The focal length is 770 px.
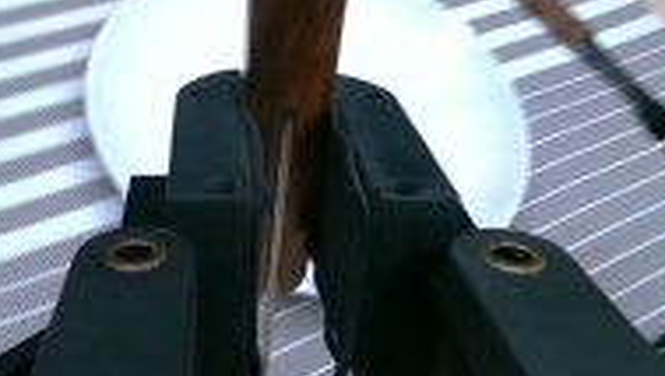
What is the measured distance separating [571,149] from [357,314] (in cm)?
32.6

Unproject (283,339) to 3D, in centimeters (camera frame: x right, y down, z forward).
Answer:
(-2.0, 5.6, 29.6)

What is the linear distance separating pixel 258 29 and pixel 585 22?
38.4cm

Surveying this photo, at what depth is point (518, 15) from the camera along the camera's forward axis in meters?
0.441

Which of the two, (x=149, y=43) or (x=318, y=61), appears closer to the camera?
(x=318, y=61)

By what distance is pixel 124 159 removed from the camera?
0.308 meters

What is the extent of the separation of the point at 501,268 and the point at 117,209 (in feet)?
0.844

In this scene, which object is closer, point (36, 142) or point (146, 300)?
point (146, 300)

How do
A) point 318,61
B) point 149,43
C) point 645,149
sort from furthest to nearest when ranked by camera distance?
point 645,149 → point 149,43 → point 318,61

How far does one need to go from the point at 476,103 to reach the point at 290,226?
0.936 ft

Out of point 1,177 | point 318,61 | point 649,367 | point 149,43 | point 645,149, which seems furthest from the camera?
point 645,149

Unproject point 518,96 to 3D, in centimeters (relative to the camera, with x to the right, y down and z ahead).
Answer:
(9.3, -4.7, 40.3)

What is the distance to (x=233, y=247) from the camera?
0.254ft

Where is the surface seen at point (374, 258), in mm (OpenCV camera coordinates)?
(4, 7, 81)

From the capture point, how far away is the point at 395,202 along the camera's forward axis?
0.079m

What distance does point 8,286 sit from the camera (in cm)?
27.9

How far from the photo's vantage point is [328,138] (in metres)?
0.095

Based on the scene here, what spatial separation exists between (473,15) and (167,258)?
38.8cm

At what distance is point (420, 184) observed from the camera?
0.082 metres

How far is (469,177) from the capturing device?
1.153 feet

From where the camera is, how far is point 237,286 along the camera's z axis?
7.9 centimetres

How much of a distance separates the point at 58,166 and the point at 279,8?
256 millimetres

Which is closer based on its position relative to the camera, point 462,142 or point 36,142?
point 36,142
